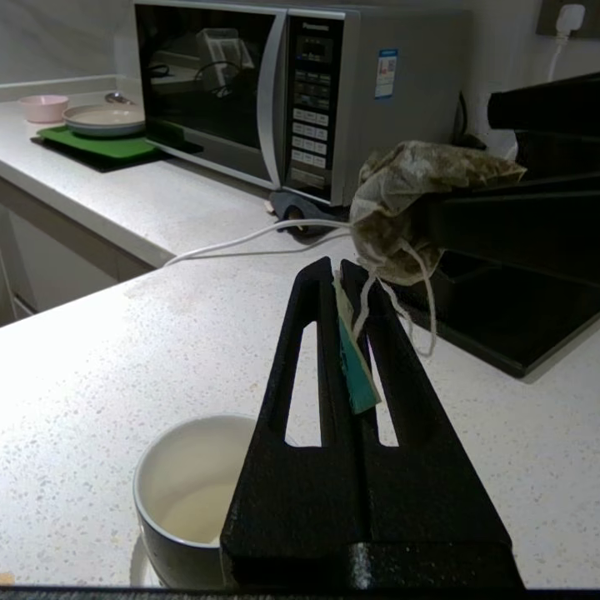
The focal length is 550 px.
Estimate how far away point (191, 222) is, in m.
0.817
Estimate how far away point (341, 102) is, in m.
0.730
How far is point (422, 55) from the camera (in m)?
0.817
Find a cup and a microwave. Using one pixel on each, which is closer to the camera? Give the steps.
Cup: at (190, 465), depth: about 32.9 cm
Microwave: at (293, 86), depth: about 76.3 cm
Compare the depths: 32.9 < 76.3
Closer: cup
